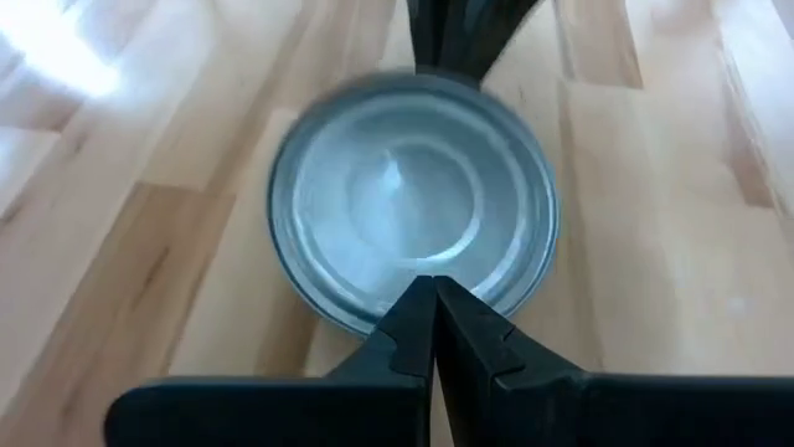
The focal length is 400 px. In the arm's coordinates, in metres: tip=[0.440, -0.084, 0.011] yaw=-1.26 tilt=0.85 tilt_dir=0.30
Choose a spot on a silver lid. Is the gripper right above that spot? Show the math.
Silver lid: at (412, 178)
Where the gripper would land: (430, 319)
Offset right in the image ≈ -0.007 m
Offset up in the image ≈ 0.035 m
Image right, in the arm's axes = (cos(yaw), sin(yaw)) = (cos(-1.26), sin(-1.26)) = (0.306, -0.952)
Image up, in the arm's axes = (-sin(yaw), cos(yaw)) = (0.952, 0.306)
Move = offset right · image right + offset up · image up = -0.007 · (0.306, -0.952) + 0.035 · (0.952, 0.306) = (0.031, 0.017) m
Target = tip + move = (0.440, -0.084) + (0.031, 0.017) = (0.471, -0.067) m
Distance to move = √(0.031² + 0.017²) = 0.035 m
Lined up (within 0.02 m)? 0.035 ≥ 0.02, so no
